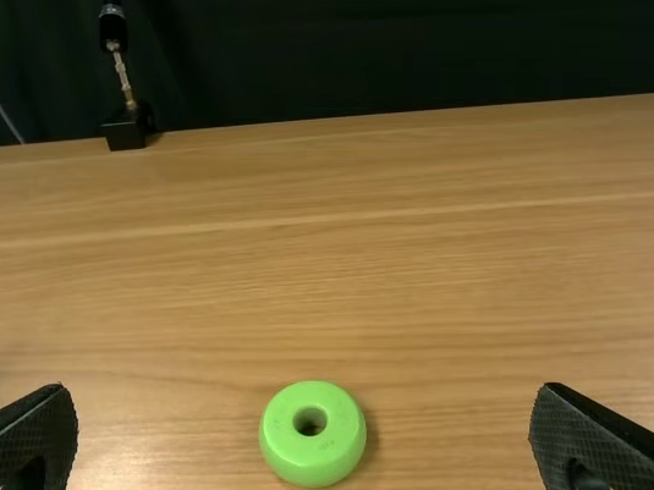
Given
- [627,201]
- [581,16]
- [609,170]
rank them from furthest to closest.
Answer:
[581,16] → [609,170] → [627,201]

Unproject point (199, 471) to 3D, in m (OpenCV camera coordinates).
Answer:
(-0.065, 0.115, 0.239)

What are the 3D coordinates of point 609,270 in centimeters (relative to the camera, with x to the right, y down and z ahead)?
(20.0, 1.8, 34.6)

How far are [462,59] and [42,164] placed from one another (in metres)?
0.57

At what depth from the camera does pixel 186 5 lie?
0.63 metres

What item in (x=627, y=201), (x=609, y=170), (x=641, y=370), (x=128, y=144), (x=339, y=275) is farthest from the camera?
(x=128, y=144)

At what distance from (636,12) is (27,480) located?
31.07 inches

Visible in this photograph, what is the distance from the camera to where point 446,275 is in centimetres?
35.1

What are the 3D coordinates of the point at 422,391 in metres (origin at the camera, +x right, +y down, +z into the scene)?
(0.053, 0.083, 0.272)

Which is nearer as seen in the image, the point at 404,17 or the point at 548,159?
the point at 548,159

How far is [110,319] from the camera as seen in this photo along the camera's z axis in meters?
0.33

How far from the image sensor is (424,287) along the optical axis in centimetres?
34.1

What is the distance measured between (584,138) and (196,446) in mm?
489

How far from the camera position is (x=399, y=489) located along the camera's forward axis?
0.23 m

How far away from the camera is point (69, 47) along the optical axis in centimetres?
65.0

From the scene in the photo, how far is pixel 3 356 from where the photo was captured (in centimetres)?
30.7

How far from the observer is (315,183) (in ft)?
1.54

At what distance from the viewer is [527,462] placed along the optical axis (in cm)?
23.7

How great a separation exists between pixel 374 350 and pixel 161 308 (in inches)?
6.11

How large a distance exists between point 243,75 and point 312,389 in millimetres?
549

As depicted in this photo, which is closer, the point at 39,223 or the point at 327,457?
the point at 327,457

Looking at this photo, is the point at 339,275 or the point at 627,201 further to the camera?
the point at 627,201
